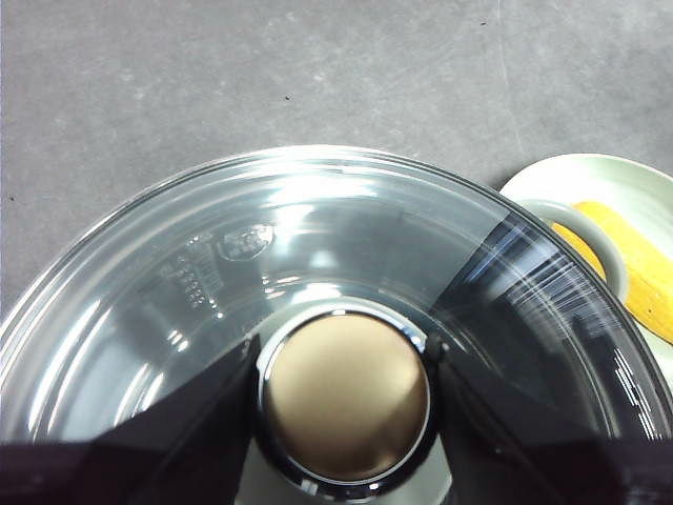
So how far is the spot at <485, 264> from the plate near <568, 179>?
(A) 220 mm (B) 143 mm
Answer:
(A)
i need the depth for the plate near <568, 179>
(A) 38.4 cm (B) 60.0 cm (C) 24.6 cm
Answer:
(A)
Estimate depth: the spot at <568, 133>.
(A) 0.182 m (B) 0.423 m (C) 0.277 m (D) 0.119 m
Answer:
(B)
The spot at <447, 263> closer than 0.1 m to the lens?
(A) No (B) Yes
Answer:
(A)
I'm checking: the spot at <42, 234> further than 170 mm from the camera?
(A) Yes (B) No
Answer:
(A)
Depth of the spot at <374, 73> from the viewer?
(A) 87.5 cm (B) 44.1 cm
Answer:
(B)
